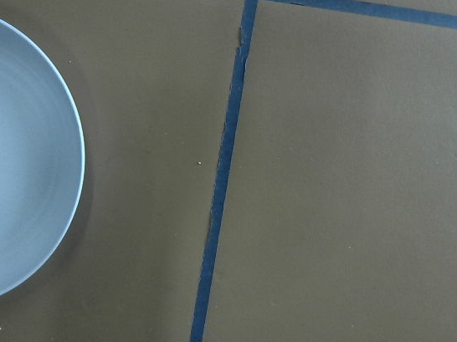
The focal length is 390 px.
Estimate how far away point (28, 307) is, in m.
0.316
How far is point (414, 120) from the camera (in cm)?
30.6
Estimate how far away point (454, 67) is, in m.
0.304
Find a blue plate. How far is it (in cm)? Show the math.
Position in the image: (13, 158)
Edges: (13, 28), (13, 288)
Size in pixels = 288 - 28 = 260 px
Actual size ~ 19.6 cm
Depth = focal length * actual size / size in pixels = 390 * 19.6 / 260 = 29.4 cm
